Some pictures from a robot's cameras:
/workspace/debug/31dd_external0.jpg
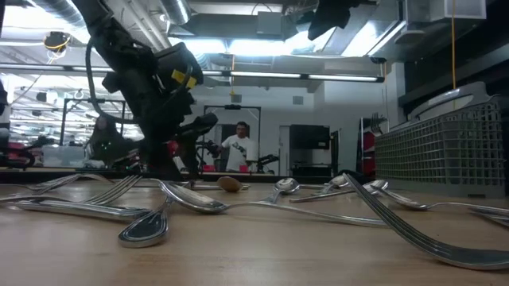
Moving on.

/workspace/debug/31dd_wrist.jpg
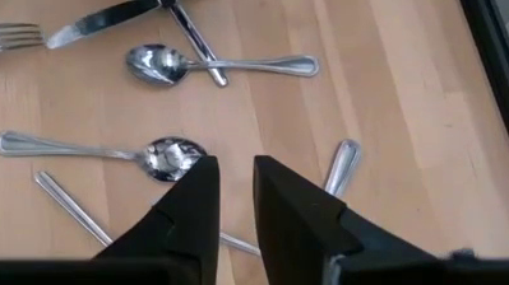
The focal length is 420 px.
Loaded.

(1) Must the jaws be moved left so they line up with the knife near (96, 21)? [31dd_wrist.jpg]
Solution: Yes.
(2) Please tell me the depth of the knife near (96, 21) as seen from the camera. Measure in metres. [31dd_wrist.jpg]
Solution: Roughly 0.384 metres.
